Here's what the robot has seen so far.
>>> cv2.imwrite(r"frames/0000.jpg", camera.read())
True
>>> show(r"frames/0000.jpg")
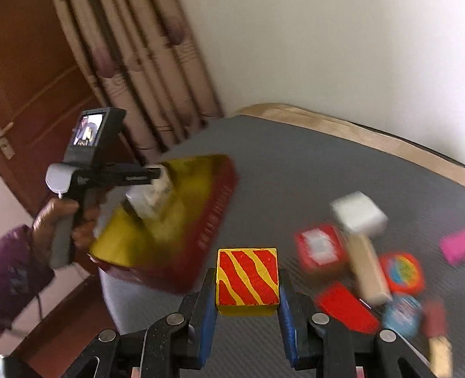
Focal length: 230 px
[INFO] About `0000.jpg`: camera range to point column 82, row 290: 1039 millimeters.
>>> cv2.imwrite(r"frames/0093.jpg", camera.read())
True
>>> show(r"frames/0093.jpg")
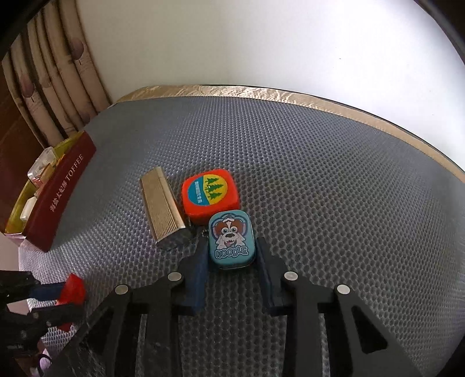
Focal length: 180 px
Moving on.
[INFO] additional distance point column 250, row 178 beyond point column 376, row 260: 64 millimeters.
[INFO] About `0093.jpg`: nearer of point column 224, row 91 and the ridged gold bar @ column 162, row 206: The ridged gold bar @ column 162, row 206.
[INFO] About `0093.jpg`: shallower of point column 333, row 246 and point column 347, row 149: Point column 333, row 246.
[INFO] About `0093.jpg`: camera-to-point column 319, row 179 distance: 144 millimeters.
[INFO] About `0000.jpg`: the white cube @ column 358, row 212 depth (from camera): 238 millimeters.
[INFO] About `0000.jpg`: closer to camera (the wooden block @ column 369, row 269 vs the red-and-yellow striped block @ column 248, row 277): The red-and-yellow striped block.
